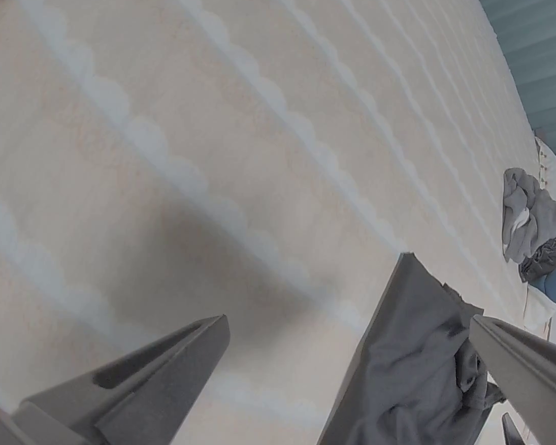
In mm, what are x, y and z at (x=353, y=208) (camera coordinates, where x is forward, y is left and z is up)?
(195, -57, 10)

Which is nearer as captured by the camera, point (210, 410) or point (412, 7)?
point (210, 410)

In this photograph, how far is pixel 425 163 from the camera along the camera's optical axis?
25.1 cm

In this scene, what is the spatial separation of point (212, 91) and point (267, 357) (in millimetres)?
159

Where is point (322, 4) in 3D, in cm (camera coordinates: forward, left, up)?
(18.5, -2.9, 19.1)

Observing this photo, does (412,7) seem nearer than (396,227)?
No

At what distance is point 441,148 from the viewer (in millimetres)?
274

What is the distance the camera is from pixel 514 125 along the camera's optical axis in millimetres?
577

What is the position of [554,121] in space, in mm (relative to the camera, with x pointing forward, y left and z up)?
(891, -1543, 567)

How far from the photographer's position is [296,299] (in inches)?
6.59

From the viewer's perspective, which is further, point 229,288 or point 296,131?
point 296,131

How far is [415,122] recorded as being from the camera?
246 millimetres

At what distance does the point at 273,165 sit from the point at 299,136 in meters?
0.03

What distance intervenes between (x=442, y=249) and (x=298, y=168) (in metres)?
0.21

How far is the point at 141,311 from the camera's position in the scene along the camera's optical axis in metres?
0.12

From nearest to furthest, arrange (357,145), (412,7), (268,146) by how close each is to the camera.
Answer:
(268,146), (357,145), (412,7)

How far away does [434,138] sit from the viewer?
10.49 inches

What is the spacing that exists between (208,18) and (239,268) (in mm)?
154

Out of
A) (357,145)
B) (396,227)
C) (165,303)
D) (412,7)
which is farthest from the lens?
(412,7)

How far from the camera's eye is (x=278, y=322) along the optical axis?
0.16 metres

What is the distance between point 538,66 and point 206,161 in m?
1.65

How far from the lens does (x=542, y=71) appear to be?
0.76m

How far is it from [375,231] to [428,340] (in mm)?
116
